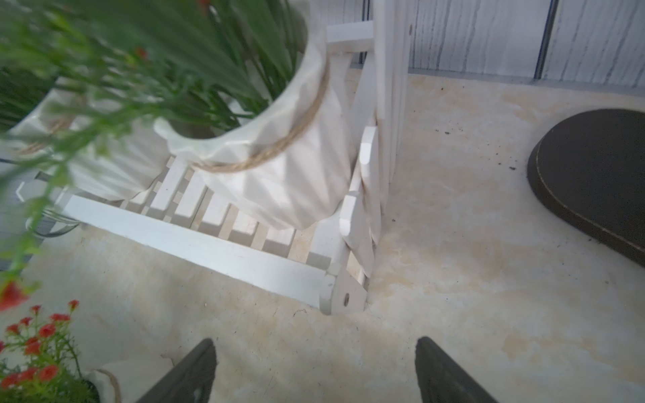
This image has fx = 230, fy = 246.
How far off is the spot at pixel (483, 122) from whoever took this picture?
Roughly 27.0 cm.
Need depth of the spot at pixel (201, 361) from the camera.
8.0 cm.
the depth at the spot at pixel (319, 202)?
12.0 cm.
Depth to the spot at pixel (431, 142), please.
Roughly 28.1 cm from the viewpoint.
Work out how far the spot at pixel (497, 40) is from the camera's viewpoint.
Maybe 27.1 cm.
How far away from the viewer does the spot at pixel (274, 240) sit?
14.7 cm.
